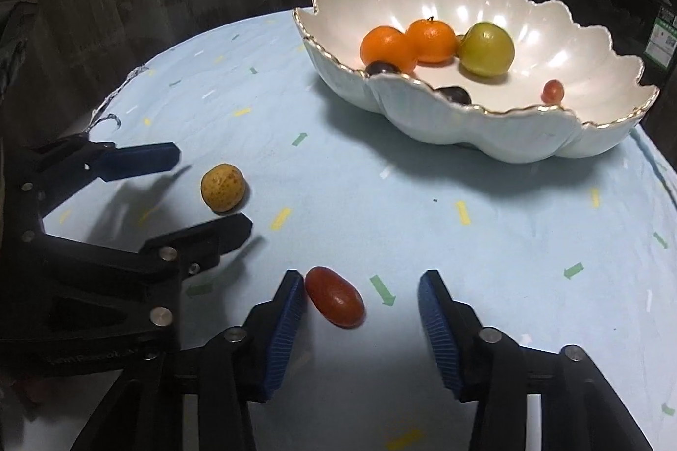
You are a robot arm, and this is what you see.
The physical length of the red oval tomato at pixel 334,296 comes to roughly 1.2 inches.
The photo places the green fruit at pixel 486,48 at a depth of 7.7 inches.
The red oval tomato at pixel 334,296 lies at a distance from the green fruit at pixel 486,48 of about 8.0 inches.
